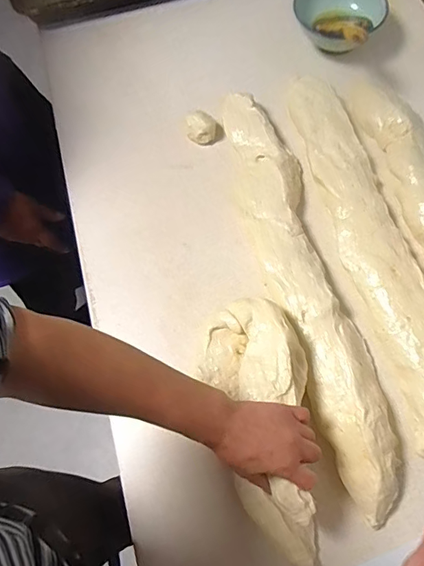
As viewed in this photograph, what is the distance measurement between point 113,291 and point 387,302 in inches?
15.70

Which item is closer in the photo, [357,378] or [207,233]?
[357,378]

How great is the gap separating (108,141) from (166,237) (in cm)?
23.9

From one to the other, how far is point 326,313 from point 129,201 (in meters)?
0.381

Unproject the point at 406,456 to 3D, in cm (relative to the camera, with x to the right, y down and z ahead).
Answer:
(25.3, 22.6, 52.3)

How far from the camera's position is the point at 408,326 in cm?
56.0

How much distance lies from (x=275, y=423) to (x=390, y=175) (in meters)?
0.473

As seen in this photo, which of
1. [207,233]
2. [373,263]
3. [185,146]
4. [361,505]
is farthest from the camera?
[185,146]

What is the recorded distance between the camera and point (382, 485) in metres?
0.481

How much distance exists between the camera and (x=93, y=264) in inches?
27.84

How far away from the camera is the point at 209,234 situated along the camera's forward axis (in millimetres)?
697

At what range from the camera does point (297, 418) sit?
18.60 inches

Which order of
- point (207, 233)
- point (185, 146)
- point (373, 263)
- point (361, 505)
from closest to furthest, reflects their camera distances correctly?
point (361, 505) < point (373, 263) < point (207, 233) < point (185, 146)

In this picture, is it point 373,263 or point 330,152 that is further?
point 330,152

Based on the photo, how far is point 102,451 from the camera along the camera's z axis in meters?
1.462

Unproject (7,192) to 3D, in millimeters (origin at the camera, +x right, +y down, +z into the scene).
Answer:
(-309, -132, 746)

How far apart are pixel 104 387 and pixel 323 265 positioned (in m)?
0.414

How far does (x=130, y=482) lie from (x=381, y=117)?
0.662m

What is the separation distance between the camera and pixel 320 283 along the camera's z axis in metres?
0.597

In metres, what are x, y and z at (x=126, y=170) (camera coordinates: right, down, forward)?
(-0.137, -0.184, 0.795)

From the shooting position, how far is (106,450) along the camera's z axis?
146.2 centimetres

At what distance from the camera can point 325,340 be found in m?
0.565

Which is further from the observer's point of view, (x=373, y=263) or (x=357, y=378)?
(x=373, y=263)
